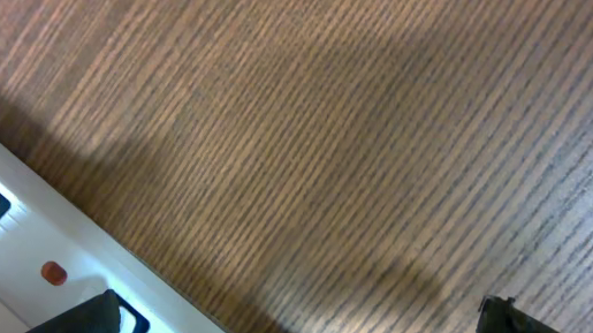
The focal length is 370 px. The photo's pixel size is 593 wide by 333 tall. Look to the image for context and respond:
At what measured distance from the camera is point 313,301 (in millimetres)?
111

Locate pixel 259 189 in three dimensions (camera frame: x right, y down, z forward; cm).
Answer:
(-1.1, 0.7, 11.4)

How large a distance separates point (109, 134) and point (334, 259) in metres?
0.083

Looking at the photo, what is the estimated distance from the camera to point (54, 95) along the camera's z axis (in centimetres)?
12.6

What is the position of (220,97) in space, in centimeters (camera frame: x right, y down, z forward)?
(-2.4, -2.1, 11.7)

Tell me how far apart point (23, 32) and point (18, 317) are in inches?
3.67

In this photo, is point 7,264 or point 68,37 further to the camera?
point 68,37

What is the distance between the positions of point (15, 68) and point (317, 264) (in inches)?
4.78

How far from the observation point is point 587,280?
100mm

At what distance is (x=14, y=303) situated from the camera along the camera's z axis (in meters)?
0.098

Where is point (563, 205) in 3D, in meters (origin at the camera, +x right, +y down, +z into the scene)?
(0.074, 0.011, 0.102)

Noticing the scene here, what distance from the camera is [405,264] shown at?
10.8cm

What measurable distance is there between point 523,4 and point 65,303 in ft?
0.495

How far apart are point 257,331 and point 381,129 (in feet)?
0.236

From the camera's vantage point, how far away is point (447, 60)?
10.7 cm

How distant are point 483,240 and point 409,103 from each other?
0.146 feet

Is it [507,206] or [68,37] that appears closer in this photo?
[507,206]

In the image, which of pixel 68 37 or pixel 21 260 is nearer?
pixel 21 260

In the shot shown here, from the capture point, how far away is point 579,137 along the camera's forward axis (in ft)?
0.334

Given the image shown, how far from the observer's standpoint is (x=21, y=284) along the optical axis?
0.328 ft

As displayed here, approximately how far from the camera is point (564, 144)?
10.2 centimetres
